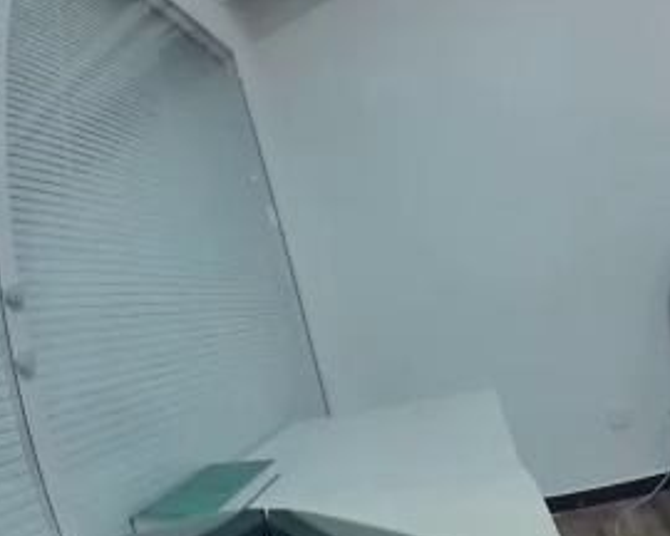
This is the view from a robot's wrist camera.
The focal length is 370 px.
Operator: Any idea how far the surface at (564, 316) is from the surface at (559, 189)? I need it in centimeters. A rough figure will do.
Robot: Roughly 49 centimeters
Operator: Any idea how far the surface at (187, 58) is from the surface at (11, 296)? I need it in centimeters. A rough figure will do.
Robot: Roughly 121 centimeters
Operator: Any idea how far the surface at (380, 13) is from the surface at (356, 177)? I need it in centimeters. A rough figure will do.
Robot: Roughly 85 centimeters
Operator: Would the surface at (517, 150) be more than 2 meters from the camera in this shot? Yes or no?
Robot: No
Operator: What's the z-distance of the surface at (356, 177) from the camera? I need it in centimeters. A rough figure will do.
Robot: Roughly 160 centimeters
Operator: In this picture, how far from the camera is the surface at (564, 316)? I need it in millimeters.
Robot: Roughly 1383 millimeters
